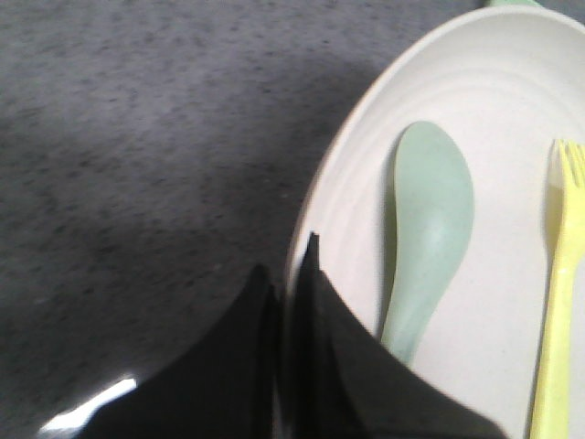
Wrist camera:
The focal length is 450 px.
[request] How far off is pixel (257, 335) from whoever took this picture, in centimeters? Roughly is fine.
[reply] 8 centimeters
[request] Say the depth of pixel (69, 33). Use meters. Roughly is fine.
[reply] 0.19 meters
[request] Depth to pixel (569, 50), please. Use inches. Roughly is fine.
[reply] 7 inches
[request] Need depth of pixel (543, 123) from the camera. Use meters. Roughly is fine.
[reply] 0.21 meters
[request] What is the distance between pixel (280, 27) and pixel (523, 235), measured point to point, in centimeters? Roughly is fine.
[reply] 17 centimeters
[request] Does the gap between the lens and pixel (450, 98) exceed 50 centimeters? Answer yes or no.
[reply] No
